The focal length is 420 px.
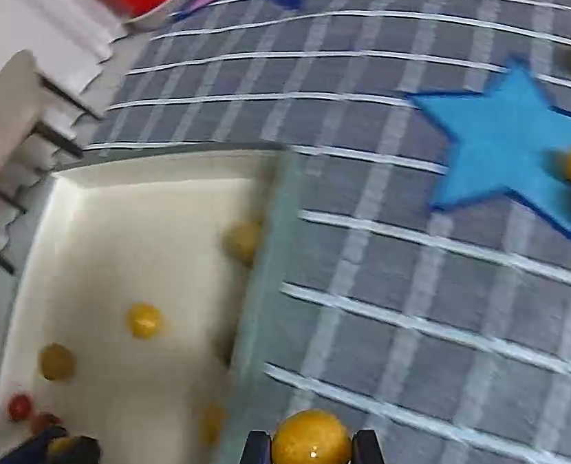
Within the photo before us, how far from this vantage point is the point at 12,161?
133.5 centimetres

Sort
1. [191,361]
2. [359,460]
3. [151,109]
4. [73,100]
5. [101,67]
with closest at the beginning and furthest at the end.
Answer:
[359,460]
[191,361]
[151,109]
[73,100]
[101,67]

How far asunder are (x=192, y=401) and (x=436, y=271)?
145 mm

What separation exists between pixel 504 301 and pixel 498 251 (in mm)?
26

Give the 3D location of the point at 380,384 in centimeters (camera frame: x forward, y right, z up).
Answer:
(18.4, 4.4, -7.0)

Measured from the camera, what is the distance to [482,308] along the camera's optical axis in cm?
18.0

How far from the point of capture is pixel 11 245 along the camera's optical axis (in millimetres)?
1362

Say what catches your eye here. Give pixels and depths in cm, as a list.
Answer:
- blue star [505,144]: 20.9 cm
- grey checked cloth [526,351]: 16.4 cm
- orange-yellow fruit [311,445]: 10.2 cm

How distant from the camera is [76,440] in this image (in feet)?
0.549

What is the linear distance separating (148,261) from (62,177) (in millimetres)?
122

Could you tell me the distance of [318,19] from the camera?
30.7 centimetres

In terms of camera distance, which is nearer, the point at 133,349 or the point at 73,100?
the point at 133,349

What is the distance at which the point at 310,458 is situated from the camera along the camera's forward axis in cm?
10.0

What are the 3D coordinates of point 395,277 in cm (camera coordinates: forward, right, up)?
(20.2, 5.4, -2.1)

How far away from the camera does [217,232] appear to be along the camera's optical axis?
253 mm

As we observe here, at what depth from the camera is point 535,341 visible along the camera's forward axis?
6.47 inches

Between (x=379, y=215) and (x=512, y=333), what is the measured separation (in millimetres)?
90

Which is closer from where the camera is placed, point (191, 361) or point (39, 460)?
point (39, 460)
